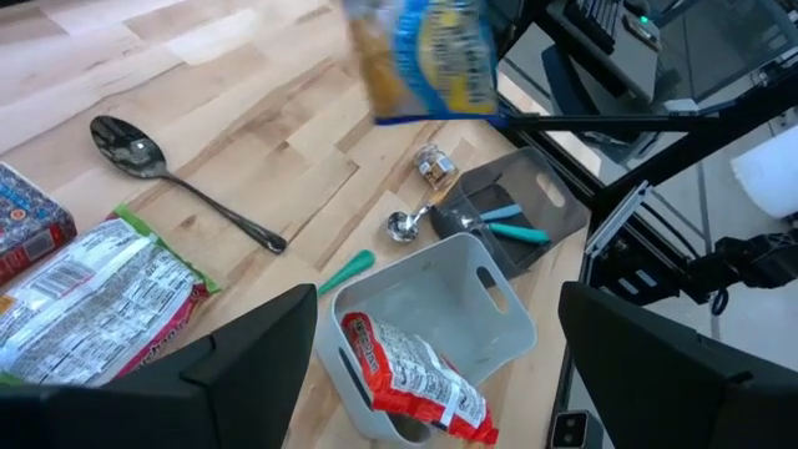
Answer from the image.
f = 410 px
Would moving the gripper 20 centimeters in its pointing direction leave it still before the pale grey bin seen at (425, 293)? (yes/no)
yes
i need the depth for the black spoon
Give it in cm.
36.3 centimeters
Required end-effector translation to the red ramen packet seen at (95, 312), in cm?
22.7 centimeters to the left, 9.6 centimeters down and 14.7 centimeters forward
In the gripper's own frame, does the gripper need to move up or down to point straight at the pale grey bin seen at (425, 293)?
down
